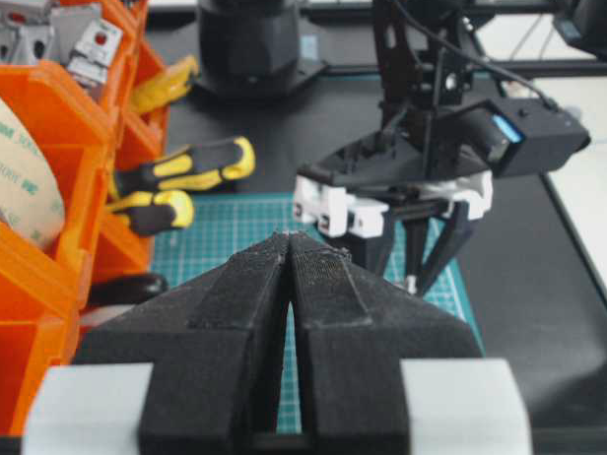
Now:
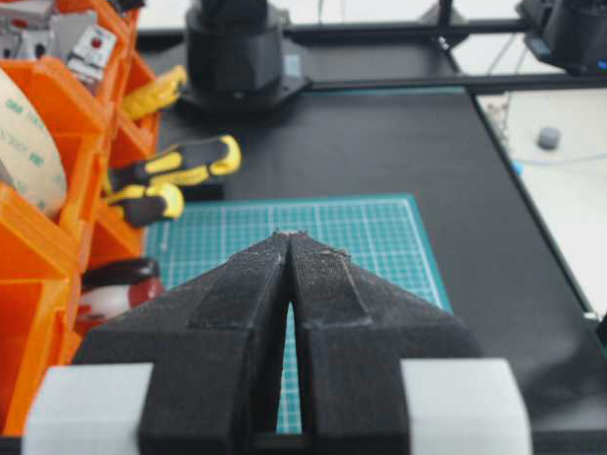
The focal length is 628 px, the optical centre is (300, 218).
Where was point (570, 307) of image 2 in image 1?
[598, 316]
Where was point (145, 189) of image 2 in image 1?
[153, 196]
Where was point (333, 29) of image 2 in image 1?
[351, 7]
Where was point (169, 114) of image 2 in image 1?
[181, 103]
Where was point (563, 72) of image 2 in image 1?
[592, 58]
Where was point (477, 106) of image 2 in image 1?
[502, 93]
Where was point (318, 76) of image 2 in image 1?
[335, 59]
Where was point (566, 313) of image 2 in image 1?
[593, 323]
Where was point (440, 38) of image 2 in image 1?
[464, 19]
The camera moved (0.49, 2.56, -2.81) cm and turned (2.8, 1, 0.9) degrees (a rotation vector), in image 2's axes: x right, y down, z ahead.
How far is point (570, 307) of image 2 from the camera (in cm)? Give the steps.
In image 1: (598, 316)
Lens distortion: small
Without the rotation = (598, 316) rotated by (-2.8, -1, -0.9) degrees = (589, 342)
Shift in y = 342 - 307 = 35 px
Pixels from centre = 342 - 218 = 124 px
Depth = (focal length * move down - pixels from centre * move ahead) / shift = (628 * 2.56 - 124 * (-2.81)) / 35 = (1607.68 - (-348.44)) / 35 = 1956.12 / 35 = 55.9 cm
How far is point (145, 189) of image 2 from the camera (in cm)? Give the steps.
In image 1: (153, 196)
Lens distortion: small
Without the rotation = (153, 196) rotated by (-2.8, -1, -0.9) degrees = (141, 229)
Shift in y = 229 - 189 = 40 px
Pixels from centre = 229 - 218 = 11 px
Depth = (focal length * move down - pixels from centre * move ahead) / shift = (628 * 2.56 - 11 * (-2.81)) / 40 = (1607.68 - (-30.91)) / 40 = 1638.59 / 40 = 41.0 cm
